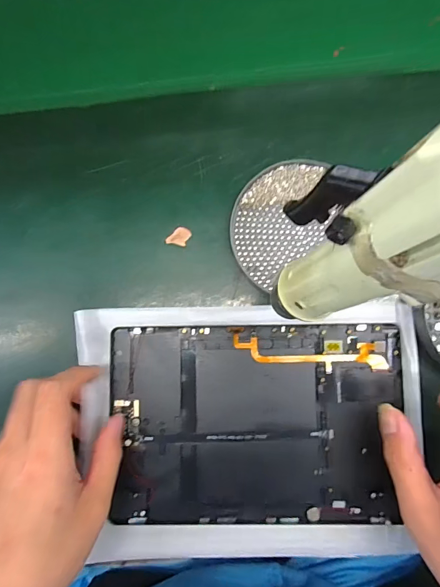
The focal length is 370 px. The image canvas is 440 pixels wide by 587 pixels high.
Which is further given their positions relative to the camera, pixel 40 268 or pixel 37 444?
pixel 40 268

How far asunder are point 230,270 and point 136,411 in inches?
5.57

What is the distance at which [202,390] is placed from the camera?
1.018 ft

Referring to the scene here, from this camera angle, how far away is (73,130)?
0.339 m

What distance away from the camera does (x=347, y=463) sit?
0.991 ft

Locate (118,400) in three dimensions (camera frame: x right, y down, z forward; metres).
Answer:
(-0.084, 0.088, 0.310)

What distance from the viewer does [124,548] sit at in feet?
1.004

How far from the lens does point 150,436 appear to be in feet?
1.011

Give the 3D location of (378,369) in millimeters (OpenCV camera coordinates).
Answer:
(129, 62, 305)

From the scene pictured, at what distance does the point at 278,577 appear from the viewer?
344mm

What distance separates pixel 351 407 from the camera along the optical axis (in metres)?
0.306

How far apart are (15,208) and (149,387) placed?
0.668 feet

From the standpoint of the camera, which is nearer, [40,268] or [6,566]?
[6,566]

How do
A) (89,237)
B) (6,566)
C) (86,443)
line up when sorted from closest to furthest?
(6,566)
(86,443)
(89,237)

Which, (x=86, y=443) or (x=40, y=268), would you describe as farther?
(x=40, y=268)

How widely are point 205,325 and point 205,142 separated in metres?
0.160

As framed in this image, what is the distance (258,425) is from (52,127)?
318 millimetres

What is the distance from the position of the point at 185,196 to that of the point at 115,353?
14.8cm

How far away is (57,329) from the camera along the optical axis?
0.323 meters

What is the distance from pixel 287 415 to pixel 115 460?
138 millimetres

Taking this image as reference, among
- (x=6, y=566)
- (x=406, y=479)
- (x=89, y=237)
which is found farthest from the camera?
(x=89, y=237)

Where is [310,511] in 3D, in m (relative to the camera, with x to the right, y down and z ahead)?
(0.073, 0.174, 0.299)

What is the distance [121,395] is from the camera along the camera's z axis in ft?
1.020
